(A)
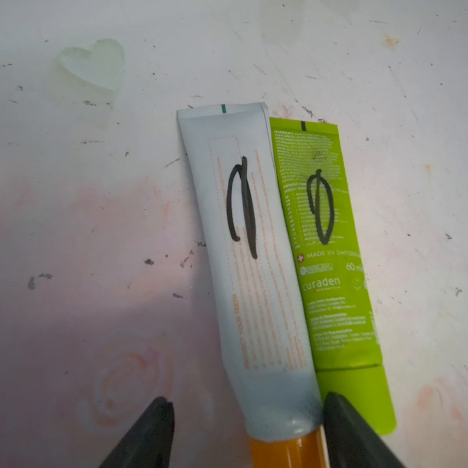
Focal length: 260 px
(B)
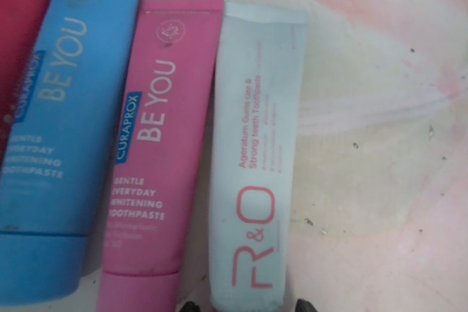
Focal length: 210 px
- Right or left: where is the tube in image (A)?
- Right
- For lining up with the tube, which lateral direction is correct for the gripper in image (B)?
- Left
